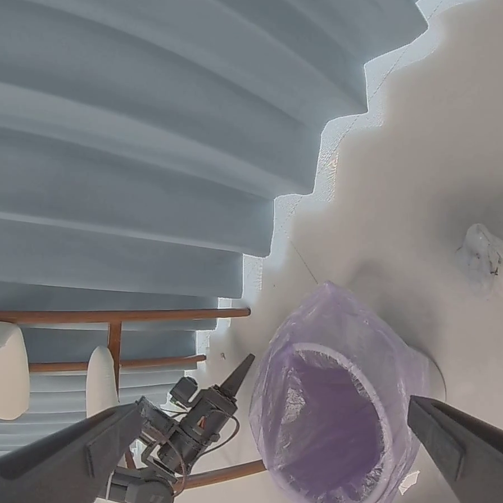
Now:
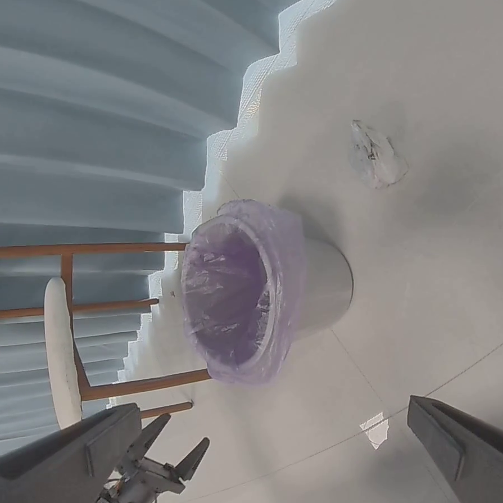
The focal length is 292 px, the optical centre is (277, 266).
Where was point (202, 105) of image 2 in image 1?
[274, 168]
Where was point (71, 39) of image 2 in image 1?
[127, 85]
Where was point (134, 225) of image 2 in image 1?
[187, 290]
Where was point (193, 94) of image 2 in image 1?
[267, 155]
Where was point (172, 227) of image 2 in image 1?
[229, 291]
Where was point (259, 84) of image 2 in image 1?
[339, 142]
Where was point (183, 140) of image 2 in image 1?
[247, 201]
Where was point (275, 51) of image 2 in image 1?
[361, 108]
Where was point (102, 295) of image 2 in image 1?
[146, 351]
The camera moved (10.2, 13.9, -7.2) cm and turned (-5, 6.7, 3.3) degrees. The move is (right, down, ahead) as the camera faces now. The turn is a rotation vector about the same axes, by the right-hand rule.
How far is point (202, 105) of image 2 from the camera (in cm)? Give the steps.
Same point in image 1: (274, 168)
Lens distortion: too large to triangulate
Depth by eye ~ 66.4 cm
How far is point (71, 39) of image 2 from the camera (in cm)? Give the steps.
Same point in image 1: (127, 85)
Lens distortion: too large to triangulate
Depth by eye ~ 40.6 cm
